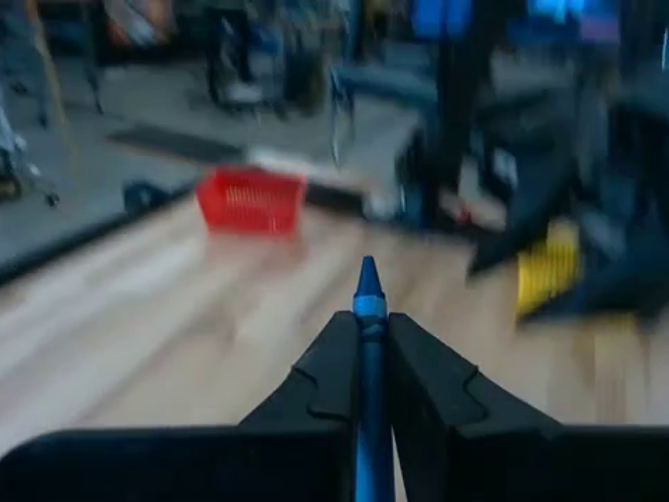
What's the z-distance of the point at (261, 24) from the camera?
4.35m.
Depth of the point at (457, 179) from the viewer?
0.67m.
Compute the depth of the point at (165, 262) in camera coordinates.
0.59m.
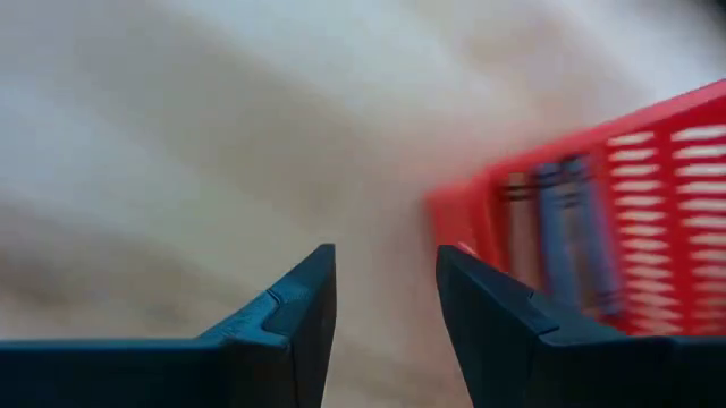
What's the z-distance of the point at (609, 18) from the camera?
0.17m.
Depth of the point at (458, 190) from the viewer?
0.16m.
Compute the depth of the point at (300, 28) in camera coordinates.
0.13m.
